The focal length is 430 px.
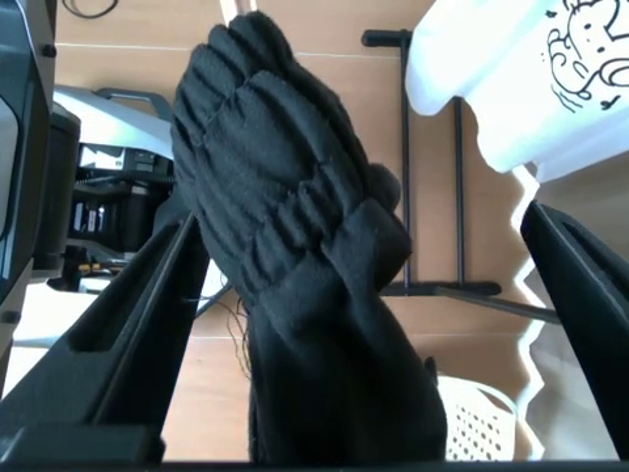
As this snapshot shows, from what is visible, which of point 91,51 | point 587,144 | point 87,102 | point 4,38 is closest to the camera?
point 4,38

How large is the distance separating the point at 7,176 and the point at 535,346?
1266mm

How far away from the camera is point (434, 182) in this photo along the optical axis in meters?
1.23

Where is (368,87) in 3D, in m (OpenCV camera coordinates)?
(0.163, -0.441, 1.242)

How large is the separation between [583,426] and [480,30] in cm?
91.6

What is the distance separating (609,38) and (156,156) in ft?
2.90

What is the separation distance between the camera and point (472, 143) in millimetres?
1237

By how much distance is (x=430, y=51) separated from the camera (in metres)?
0.79

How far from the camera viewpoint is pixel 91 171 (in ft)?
3.23

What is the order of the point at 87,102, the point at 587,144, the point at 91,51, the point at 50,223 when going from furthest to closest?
the point at 91,51 > the point at 87,102 > the point at 587,144 > the point at 50,223

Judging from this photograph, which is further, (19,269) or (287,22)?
(287,22)

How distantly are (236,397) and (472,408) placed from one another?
636mm

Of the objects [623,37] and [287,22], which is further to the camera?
[287,22]

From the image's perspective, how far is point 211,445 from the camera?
1196 mm

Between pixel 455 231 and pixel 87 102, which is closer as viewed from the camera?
pixel 87 102

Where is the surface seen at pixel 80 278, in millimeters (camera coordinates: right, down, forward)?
(-539, 98, 1003)

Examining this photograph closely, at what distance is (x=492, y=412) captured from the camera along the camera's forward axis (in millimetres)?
950

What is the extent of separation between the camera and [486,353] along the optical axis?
1214 millimetres

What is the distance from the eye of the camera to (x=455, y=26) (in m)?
0.69

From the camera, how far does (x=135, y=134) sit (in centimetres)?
96.3

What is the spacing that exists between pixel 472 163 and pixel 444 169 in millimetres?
86

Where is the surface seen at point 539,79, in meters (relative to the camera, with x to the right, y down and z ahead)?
(0.367, -0.255, 0.663)

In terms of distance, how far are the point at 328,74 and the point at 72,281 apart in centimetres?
86.5
